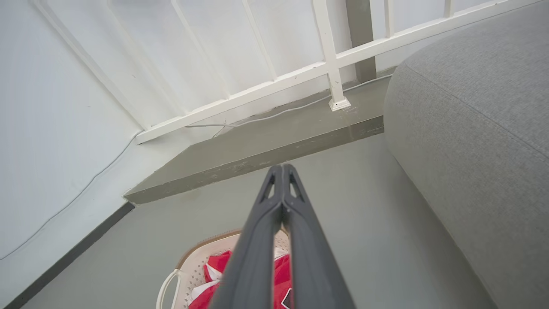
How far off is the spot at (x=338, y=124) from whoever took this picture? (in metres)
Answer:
0.743 metres
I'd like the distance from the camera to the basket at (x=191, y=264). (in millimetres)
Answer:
485 millimetres
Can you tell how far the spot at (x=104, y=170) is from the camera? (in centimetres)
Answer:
85.8 centimetres
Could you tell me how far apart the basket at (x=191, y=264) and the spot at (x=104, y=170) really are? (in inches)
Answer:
26.1 inches
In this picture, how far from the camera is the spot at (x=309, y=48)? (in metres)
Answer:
0.916 metres
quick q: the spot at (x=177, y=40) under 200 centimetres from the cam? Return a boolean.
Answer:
True
